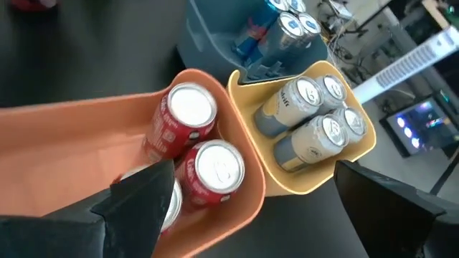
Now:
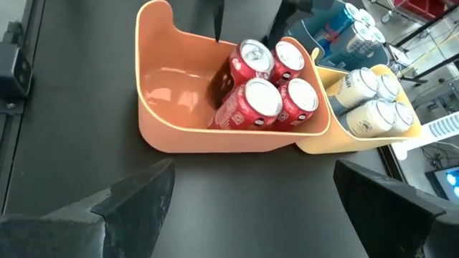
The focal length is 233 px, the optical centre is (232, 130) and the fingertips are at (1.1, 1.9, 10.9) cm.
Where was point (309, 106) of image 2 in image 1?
[231, 181]
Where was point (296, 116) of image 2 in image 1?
[216, 200]
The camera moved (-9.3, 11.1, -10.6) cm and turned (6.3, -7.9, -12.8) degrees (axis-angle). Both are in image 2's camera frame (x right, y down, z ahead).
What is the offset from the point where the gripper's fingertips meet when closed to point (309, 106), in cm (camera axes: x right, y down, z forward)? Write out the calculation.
Match in image 1: (231, 181)
Lens distortion: small
With the camera's turn undone = (231, 181) rotated by (-6.3, 7.9, 12.8) degrees = (249, 211)
Parallax in y = 211 − 106 = 105 px
Pixels from centre = 211 − 130 = 81 px
Depth = (focal length × move down − pixels from centre × move ahead) / parallax = (233 × 11.1 − 81 × (-10.6)) / 105 = (2586.3 − (-858.6)) / 105 = 3444.9 / 105 = 32.8 cm
Right of the camera = (x − centre x) × depth / focal length = (309 − 232) × 32.8 / 233 = 10.8 cm
Down from the camera = (y − centre y) × depth / focal length = (106 − 130) × 32.8 / 233 = -3.4 cm
Offset = (right, down, depth) − fingertips = (10.8, -3.4, 32.8) − (1.1, 1.9, 10.9) = (9.7, -5.3, 21.9) cm
Is that point where the fingertips would close? no
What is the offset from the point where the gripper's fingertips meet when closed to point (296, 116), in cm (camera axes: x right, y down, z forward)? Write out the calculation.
Match in image 1: (216, 200)
Lens distortion: small
With the camera's turn undone = (216, 200) rotated by (-6.3, 7.9, 12.8) degrees = (229, 226)
Parallax in y = 226 − 116 = 110 px
Pixels from centre = 226 − 130 = 96 px
Depth = (focal length × move down − pixels from centre × move ahead) / parallax = (233 × 11.1 − 96 × (-10.6)) / 110 = (2586.3 − (-1017.6)) / 110 = 3603.9 / 110 = 32.8 cm
Right of the camera = (x − centre x) × depth / focal length = (296 − 232) × 32.8 / 233 = 9.0 cm
Down from the camera = (y − centre y) × depth / focal length = (116 − 130) × 32.8 / 233 = -2.0 cm
Offset = (right, down, depth) − fingertips = (9.0, -2.0, 32.8) − (1.1, 1.9, 10.9) = (7.9, -3.9, 21.9) cm
Is that point where the fingertips would close? no
